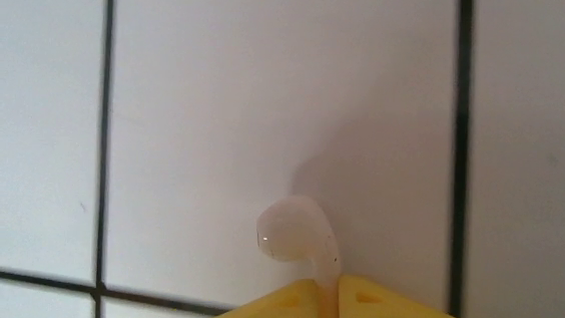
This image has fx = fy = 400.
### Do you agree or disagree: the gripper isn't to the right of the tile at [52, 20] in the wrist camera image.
disagree

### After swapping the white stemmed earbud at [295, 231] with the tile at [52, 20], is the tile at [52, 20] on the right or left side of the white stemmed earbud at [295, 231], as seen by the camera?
right

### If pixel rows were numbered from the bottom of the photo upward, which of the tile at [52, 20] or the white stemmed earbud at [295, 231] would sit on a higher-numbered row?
the tile

